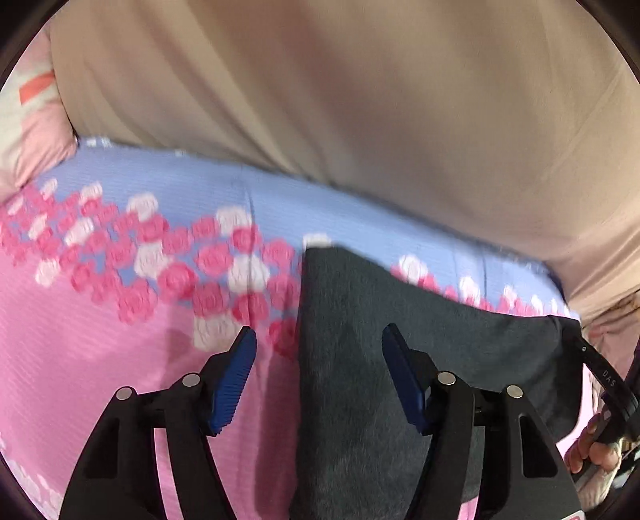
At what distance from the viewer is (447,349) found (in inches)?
7.55

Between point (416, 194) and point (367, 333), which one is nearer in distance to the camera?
point (367, 333)

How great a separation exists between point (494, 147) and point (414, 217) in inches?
6.13

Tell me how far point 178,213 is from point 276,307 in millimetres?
135

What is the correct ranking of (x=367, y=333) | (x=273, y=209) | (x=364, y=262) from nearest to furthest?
(x=367, y=333), (x=364, y=262), (x=273, y=209)

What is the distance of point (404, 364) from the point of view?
8.7cm

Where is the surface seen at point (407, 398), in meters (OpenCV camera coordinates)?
(0.032, 0.048, 0.079)

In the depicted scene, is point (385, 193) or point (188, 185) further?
point (385, 193)

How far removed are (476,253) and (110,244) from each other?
439mm

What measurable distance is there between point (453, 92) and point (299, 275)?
0.624ft

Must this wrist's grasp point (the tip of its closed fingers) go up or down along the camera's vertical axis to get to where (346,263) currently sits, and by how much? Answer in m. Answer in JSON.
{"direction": "up", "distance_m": 0.039}

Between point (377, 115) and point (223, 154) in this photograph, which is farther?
point (223, 154)

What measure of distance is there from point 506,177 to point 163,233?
1.048ft

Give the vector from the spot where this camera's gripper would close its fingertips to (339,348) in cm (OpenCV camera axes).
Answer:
(1.3, 1.8, 2.8)

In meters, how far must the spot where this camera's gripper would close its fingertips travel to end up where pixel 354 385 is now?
0.048

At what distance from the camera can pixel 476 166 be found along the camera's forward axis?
0.175 meters

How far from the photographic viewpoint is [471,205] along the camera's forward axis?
230mm

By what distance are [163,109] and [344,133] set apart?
0.205 meters

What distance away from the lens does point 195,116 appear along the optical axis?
0.203 m

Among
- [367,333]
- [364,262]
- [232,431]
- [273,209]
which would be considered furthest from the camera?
[273,209]

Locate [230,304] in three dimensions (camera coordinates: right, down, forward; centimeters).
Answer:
(-6.8, 2.7, 17.5)

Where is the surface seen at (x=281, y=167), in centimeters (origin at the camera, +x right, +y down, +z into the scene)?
(-4.6, -11.7, 26.7)

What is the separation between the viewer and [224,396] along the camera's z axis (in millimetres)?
73

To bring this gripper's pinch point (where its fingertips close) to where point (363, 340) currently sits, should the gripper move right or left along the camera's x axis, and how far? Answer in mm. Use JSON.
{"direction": "right", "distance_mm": 30}

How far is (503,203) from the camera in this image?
0.668 ft

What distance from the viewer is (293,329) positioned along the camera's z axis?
179mm

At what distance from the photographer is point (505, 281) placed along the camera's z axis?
11.77 inches
